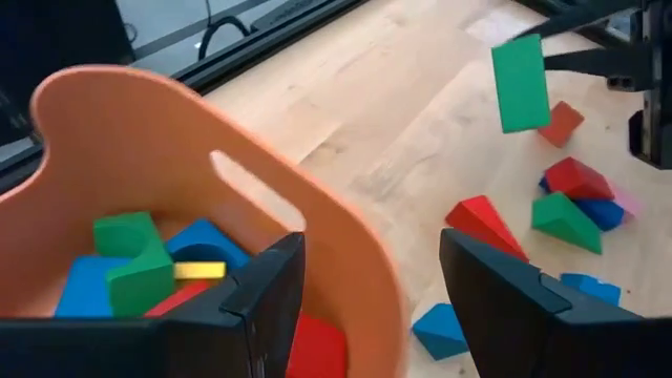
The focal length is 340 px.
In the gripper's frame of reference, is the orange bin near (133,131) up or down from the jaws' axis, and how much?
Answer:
2.6 cm up
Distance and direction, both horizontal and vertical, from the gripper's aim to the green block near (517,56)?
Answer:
11.1 cm right and 6.4 cm up
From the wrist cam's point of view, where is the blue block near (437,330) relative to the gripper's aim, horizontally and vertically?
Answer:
5.3 cm right and 10.3 cm down
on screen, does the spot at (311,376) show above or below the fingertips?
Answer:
below
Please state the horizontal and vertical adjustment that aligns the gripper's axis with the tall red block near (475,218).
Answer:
9.4 cm right and 5.3 cm down
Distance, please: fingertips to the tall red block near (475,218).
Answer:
approximately 17.8 cm
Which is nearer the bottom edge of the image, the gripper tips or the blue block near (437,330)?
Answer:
the blue block near (437,330)
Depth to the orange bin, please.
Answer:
approximately 17.0 cm
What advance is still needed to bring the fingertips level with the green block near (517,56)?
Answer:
approximately 15.2 cm
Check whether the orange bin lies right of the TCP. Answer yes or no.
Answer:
no
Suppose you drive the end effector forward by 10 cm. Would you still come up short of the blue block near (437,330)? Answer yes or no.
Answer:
no
